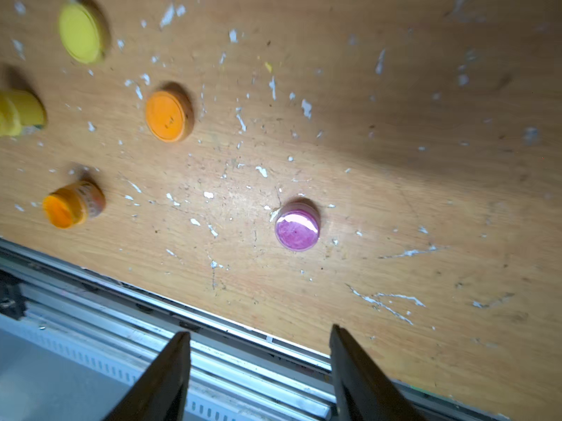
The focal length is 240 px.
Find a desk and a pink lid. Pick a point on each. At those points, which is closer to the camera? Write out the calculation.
Desk: at (424, 182), depth ≈ 14.9 cm
Pink lid: at (297, 226), depth ≈ 16.9 cm
Comparison: 14.9 < 16.9
Closer: desk
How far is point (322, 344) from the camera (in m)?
0.220
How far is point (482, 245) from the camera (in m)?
0.154
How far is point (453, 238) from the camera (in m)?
0.156
